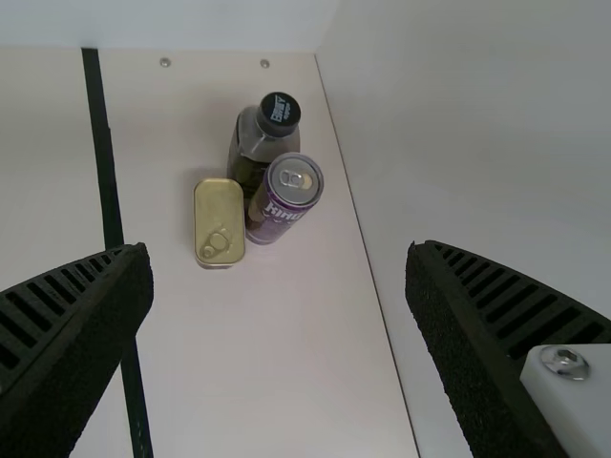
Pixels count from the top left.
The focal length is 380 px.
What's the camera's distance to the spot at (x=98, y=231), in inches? Its depth is about 16.6 inches.
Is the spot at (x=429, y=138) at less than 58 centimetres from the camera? yes
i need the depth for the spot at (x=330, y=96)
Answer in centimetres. It's roughly 56.1 centimetres from the lens.
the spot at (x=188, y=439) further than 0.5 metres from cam no
